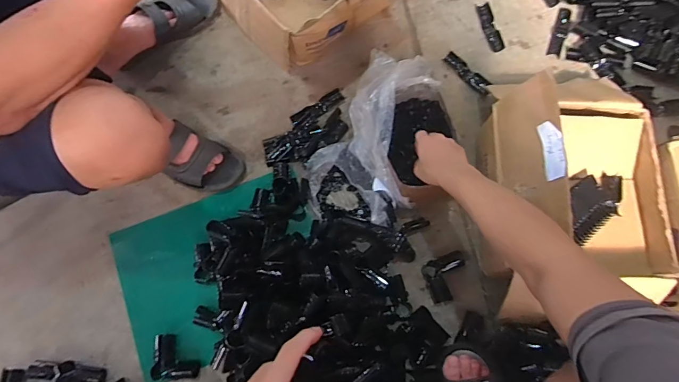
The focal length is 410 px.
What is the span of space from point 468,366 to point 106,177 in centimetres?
63.3

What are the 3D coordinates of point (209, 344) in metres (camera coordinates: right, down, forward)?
(-0.248, 0.292, 0.778)

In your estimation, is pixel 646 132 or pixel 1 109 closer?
pixel 1 109

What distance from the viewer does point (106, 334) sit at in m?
0.79

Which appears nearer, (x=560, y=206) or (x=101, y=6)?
(x=101, y=6)

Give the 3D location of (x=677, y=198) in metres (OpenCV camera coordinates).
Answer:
(0.587, 0.013, 0.710)

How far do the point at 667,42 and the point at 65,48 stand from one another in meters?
1.13

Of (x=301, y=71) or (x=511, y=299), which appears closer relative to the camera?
(x=511, y=299)

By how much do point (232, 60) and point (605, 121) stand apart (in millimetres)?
804

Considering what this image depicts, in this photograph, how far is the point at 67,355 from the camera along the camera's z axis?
775 mm

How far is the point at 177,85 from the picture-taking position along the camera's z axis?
94.4 centimetres

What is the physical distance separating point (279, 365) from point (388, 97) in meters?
0.55

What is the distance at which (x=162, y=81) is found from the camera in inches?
37.24

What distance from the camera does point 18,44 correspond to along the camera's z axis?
1.367ft

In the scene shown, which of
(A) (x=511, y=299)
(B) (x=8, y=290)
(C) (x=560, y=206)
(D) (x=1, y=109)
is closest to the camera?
(D) (x=1, y=109)

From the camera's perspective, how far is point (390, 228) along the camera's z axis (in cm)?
80.1

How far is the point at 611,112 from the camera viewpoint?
30.02 inches

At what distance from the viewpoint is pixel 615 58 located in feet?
3.04

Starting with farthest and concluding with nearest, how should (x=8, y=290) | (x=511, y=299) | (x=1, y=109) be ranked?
(x=8, y=290) > (x=511, y=299) > (x=1, y=109)

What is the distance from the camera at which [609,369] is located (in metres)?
0.33

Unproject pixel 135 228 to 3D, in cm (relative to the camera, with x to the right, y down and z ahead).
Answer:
(-42.2, 7.8, 84.5)

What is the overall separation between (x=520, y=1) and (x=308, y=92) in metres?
0.54

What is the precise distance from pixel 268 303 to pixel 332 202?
0.26 metres
